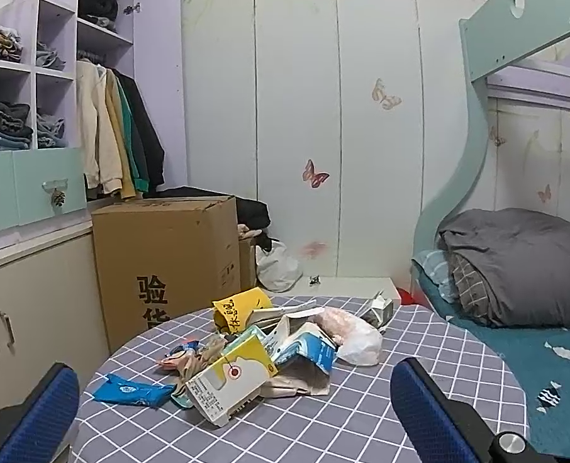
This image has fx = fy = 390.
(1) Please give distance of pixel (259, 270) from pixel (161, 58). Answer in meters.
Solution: Just about 1.134 m.
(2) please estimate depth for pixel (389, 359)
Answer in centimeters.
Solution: It's about 50.4 cm away.
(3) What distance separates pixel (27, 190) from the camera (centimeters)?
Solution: Pixel (27, 190) sits about 102.7 cm away.
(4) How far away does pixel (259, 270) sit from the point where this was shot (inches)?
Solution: 66.8 in, roughly.
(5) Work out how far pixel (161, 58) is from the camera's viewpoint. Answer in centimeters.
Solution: I'd estimate 171.0 cm.
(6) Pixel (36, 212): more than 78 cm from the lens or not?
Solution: yes
